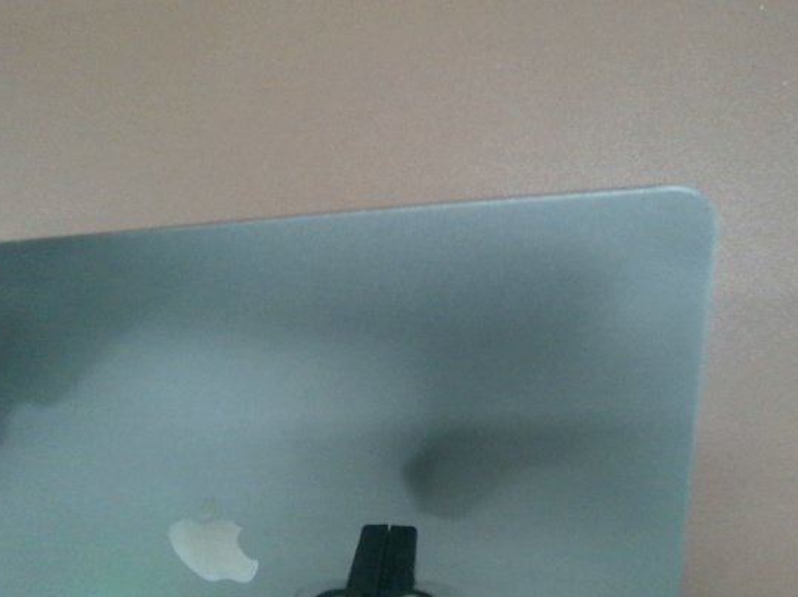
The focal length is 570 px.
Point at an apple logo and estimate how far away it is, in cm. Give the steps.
Pixel: (208, 549)
Edge pixels: (211, 580), (214, 521)
Apparent size = √((214 − 211)² + (580 − 521)²) = 59 px
Physical size ≈ 2.7 cm
Depth = focal length × physical size / apparent size = 570 × 2.7 / 59 = 26.1 cm
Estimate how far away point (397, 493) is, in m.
0.228
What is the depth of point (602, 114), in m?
0.227
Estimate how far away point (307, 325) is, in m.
0.231
